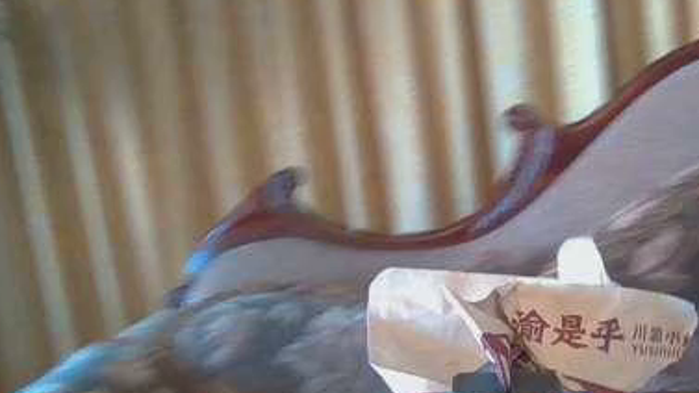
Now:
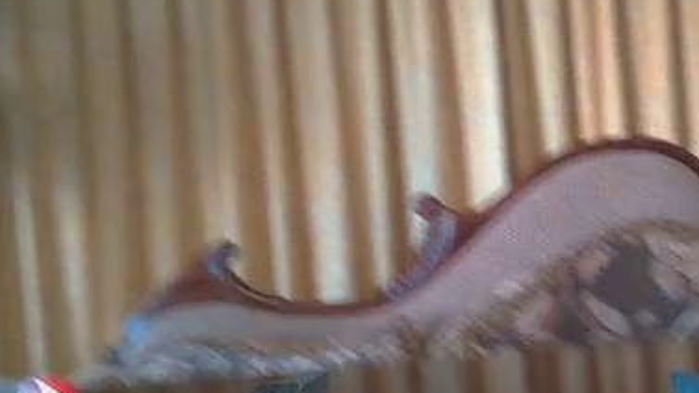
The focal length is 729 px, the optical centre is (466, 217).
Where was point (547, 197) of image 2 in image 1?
[667, 103]
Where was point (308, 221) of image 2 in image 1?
[380, 137]
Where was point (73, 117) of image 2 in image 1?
[117, 31]
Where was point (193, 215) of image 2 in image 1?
[255, 135]
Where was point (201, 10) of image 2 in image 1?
out of view
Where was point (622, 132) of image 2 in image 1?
out of view
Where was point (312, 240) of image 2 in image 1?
[385, 158]
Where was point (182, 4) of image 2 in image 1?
out of view
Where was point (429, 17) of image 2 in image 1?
out of view
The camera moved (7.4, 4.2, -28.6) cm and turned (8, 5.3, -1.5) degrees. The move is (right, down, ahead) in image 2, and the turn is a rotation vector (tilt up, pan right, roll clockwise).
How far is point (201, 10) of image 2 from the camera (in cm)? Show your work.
Same point in image 1: out of view, so can't triangulate
Estimated depth ≈ 244.8 cm
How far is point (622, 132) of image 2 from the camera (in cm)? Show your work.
Same point in image 1: out of view, so can't triangulate
Estimated depth ≈ 246.9 cm
